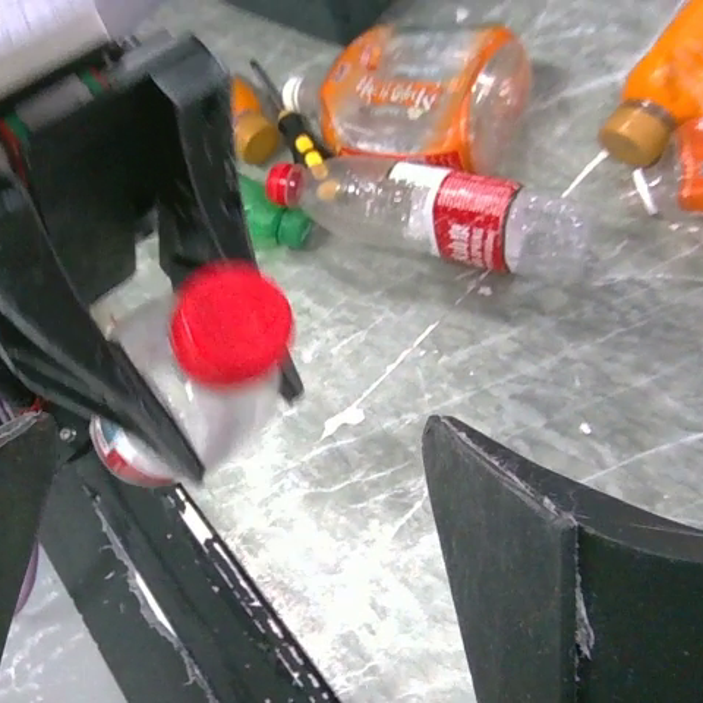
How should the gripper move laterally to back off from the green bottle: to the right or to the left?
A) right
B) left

B)

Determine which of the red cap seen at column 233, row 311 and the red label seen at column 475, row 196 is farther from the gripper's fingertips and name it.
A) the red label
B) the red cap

A)

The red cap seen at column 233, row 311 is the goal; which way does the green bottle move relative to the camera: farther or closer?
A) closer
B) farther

A)

